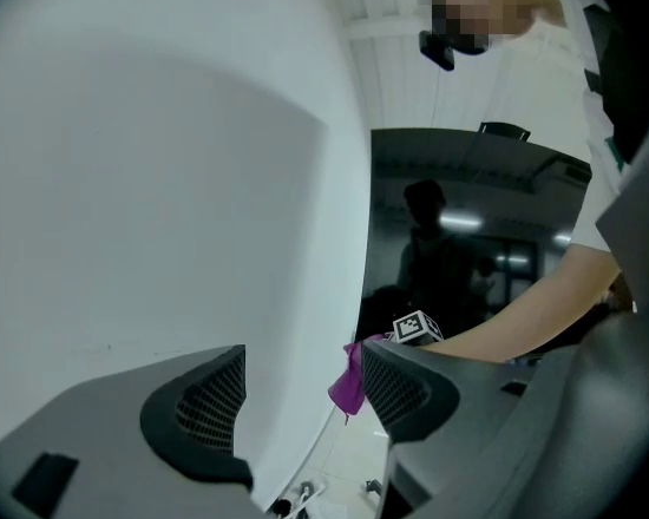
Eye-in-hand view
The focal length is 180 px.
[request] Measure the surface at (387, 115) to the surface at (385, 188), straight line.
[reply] 1659 mm.
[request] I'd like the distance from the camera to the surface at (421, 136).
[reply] 517 mm.
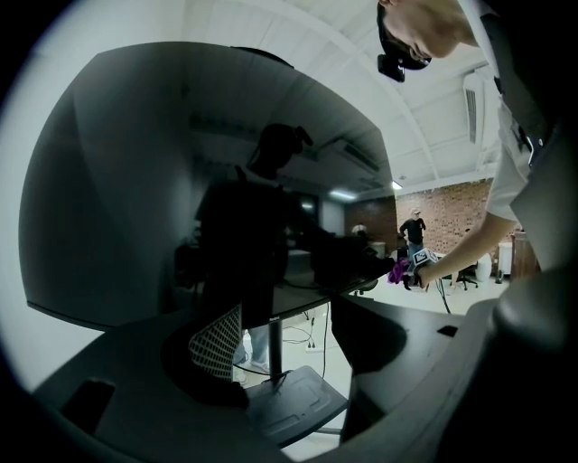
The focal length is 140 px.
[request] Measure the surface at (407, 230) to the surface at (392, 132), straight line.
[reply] 1768 mm.
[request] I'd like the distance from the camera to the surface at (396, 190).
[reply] 3204 mm.
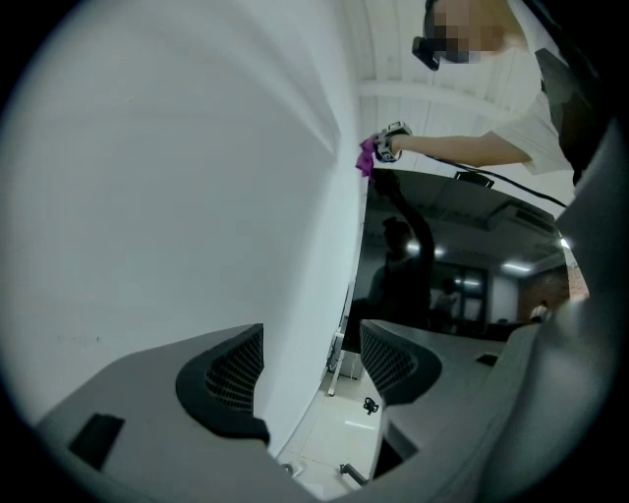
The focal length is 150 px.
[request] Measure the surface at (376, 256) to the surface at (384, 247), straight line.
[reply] 46 mm.
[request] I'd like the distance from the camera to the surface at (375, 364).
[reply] 70 mm.
